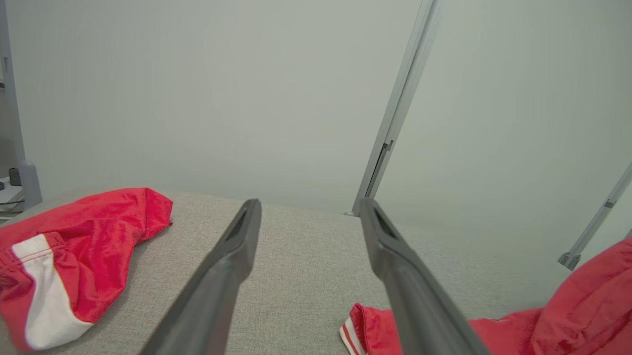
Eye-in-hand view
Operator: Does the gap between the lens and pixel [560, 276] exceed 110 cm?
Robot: No.
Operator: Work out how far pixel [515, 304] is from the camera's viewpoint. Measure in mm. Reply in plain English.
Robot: The depth of pixel [515, 304] is 344 mm.
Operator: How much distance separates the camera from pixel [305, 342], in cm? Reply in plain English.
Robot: Measured from the camera, pixel [305, 342] is 21.6 cm away.
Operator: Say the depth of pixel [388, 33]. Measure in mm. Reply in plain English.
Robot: From the lens, pixel [388, 33] is about 651 mm away.
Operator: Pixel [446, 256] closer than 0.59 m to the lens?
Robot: Yes.
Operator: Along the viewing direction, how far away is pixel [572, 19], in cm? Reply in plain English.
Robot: The range from the camera to pixel [572, 19] is 69.0 cm.
